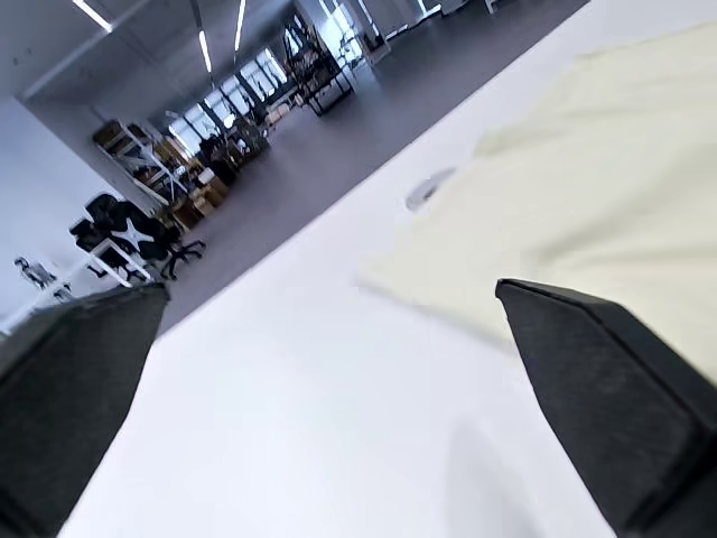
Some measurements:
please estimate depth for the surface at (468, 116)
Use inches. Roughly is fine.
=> Around 17 inches.
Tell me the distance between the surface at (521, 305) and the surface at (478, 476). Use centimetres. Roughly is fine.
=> Just about 9 centimetres.
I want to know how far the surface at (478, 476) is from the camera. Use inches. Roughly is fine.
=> Roughly 5 inches.
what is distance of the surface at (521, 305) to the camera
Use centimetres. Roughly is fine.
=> The camera is 9 centimetres from the surface at (521, 305).
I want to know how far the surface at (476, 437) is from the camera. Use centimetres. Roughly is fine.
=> About 15 centimetres.
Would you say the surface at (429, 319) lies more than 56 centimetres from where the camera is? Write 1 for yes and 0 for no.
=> 0
